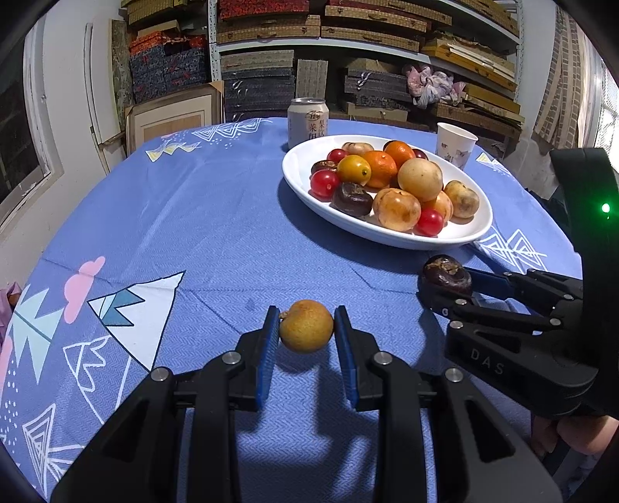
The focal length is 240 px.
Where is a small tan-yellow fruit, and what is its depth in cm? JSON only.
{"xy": [306, 327], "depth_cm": 10.8}
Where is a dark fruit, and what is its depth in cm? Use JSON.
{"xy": [443, 271], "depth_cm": 16.2}
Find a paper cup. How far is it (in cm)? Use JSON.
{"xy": [454, 142], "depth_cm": 28.2}
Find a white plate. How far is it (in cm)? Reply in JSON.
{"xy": [297, 163], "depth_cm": 26.9}
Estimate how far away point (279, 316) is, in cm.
11.8
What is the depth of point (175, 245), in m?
0.205
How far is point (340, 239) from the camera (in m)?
0.214
